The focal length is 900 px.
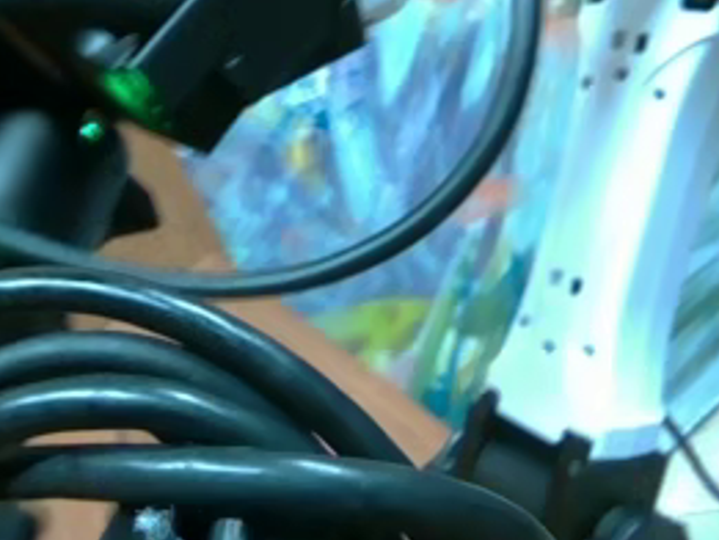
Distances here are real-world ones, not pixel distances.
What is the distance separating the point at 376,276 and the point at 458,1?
0.34 m

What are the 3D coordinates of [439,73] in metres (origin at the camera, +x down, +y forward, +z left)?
(-0.233, 1.061, -0.092)

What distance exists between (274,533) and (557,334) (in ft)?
1.11

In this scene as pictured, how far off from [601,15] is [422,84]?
26.36 inches

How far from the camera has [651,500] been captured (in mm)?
417

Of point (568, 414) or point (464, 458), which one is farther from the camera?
point (464, 458)

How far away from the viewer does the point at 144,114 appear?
206 millimetres

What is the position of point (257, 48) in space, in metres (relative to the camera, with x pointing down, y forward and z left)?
(-0.053, 0.212, 0.025)

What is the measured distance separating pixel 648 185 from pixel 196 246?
2.045 feet

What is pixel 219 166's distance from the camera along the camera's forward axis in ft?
3.06

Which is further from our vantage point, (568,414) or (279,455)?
(568,414)

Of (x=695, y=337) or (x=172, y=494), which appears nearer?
(x=172, y=494)

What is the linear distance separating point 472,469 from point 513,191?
813 millimetres

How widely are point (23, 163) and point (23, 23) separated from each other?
0.03m

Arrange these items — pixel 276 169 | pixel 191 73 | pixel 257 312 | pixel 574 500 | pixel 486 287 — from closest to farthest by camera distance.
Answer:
pixel 191 73, pixel 574 500, pixel 257 312, pixel 276 169, pixel 486 287

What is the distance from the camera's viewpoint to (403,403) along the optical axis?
0.69m

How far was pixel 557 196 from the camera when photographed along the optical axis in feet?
1.35

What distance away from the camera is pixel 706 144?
1.276 feet

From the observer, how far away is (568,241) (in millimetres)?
402

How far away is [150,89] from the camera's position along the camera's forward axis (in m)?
0.20

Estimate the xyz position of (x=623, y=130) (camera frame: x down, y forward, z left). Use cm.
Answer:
(-5.9, 38.7, -10.9)

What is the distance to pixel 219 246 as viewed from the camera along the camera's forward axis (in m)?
0.95

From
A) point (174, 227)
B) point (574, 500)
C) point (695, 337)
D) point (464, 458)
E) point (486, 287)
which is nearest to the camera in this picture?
point (574, 500)
